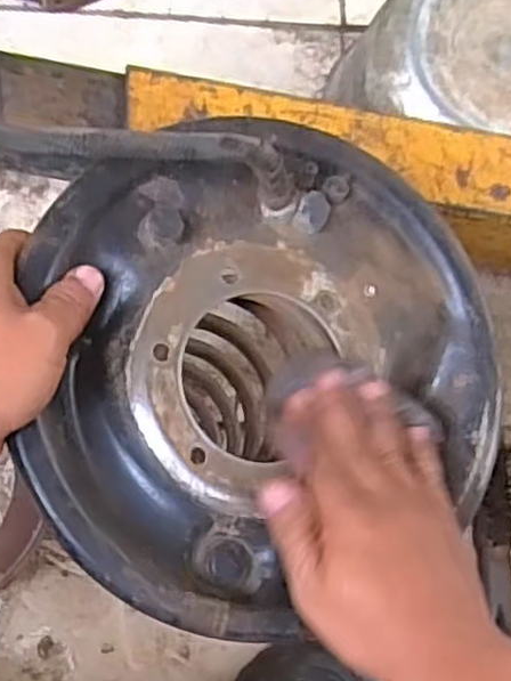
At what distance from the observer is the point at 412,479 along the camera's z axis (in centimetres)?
40.6

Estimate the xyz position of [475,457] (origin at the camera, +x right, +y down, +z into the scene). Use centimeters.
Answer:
(11.9, 6.7, 44.3)

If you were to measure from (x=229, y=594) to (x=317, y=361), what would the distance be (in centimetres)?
13.6

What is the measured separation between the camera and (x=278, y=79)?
0.838m

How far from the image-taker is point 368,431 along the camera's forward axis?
1.365 feet

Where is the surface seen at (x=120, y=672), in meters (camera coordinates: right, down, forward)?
(-0.116, 0.289, 0.632)

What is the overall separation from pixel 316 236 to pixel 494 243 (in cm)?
27.5

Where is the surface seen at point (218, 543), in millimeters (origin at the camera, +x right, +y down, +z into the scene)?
(-19, 108, 406)

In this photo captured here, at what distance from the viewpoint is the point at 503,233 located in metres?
0.663

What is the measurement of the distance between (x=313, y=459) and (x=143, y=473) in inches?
3.40

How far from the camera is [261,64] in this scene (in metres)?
0.835

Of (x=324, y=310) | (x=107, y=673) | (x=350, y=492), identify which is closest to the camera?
(x=350, y=492)

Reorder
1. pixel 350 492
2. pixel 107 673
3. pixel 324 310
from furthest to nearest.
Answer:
pixel 107 673 → pixel 324 310 → pixel 350 492

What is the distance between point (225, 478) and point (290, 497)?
4.0cm

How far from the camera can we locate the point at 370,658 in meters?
0.340

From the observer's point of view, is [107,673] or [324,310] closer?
[324,310]

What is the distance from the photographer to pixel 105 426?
39.8 centimetres

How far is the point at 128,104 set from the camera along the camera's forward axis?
609 mm

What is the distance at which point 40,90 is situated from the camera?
59.8 cm

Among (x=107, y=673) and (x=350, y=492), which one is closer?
(x=350, y=492)

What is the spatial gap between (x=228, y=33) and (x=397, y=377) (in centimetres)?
50.2

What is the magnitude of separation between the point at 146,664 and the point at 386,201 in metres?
0.426
